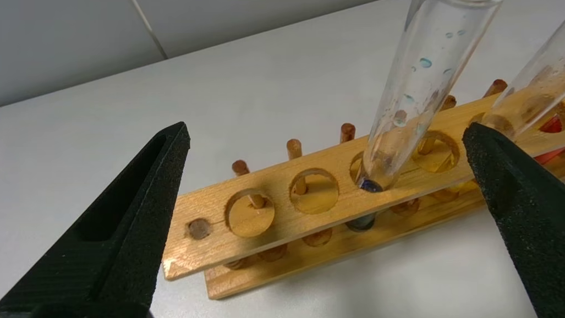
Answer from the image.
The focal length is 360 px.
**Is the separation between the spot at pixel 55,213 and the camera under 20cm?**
No

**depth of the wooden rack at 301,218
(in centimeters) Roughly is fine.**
16cm

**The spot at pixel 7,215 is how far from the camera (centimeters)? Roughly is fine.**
28cm

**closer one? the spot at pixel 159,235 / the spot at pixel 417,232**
The spot at pixel 159,235

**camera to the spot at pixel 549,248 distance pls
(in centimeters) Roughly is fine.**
8cm

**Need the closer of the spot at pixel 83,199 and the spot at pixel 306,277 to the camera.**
The spot at pixel 306,277

